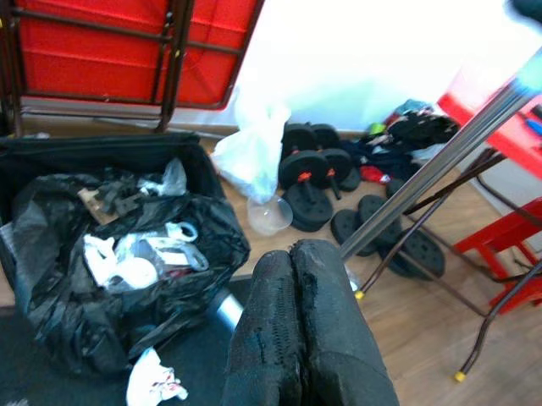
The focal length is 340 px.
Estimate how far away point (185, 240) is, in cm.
85.4
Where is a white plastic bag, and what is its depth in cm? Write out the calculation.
Position in the image: (246, 156)
Endpoints: (236, 187), (275, 105)
Apparent span = √((275 - 236)² + (187 - 105)²) = 91 px
Real span ≈ 31.4 cm
Distance = focal length · real span / apparent span = 340 · 31.4 / 91 = 117.3 cm
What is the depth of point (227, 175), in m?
1.163
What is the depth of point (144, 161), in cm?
83.5
